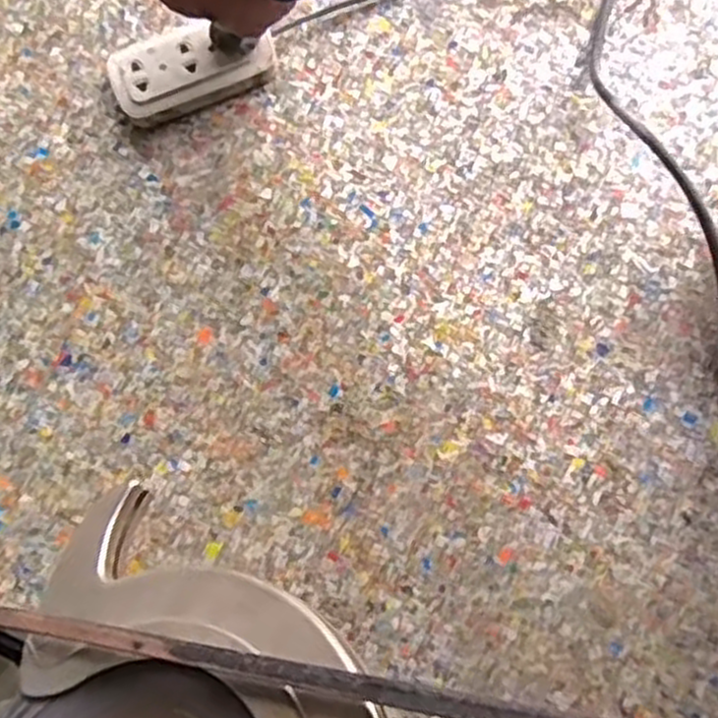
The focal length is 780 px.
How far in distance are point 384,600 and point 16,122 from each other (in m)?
0.434

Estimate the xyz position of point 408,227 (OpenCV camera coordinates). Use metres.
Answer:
(0.036, -0.095, 0.559)

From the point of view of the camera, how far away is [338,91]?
0.576m

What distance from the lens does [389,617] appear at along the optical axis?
523mm

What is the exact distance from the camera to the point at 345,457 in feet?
1.761

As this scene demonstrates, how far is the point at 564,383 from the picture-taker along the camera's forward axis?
0.535m

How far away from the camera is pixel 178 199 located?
56.9cm

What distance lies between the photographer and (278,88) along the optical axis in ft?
1.894

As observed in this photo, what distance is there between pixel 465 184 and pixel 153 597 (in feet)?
1.138

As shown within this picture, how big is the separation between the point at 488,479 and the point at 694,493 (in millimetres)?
136

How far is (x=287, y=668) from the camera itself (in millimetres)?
298

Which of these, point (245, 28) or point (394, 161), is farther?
point (394, 161)

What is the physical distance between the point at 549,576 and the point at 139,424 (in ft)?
0.962

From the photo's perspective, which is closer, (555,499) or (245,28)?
(245,28)

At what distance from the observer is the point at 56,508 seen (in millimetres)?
540

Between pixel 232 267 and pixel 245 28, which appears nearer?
pixel 245 28

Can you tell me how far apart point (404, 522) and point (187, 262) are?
23.7 centimetres

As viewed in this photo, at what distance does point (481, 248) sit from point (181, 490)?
266 mm

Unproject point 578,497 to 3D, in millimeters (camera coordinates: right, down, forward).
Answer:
(146, 91, 524)

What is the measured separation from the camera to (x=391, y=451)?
53.6 cm

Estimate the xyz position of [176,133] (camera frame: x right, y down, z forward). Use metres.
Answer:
(-0.136, -0.168, 0.578)
